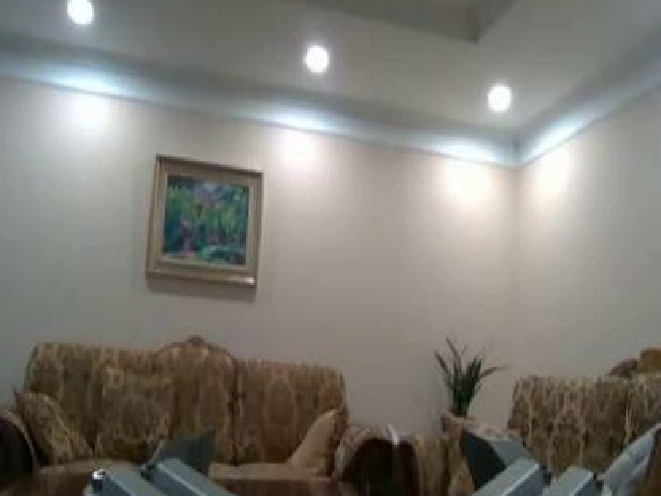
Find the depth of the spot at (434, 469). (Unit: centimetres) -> Around 255 centimetres.
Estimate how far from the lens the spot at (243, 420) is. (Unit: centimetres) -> Around 321 centimetres.
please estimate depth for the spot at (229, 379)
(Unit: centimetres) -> Around 329 centimetres.
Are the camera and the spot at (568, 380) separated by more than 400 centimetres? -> No.
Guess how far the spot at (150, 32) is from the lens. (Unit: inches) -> Around 132 inches.
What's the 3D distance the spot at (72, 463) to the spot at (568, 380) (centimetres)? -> Around 251 centimetres.
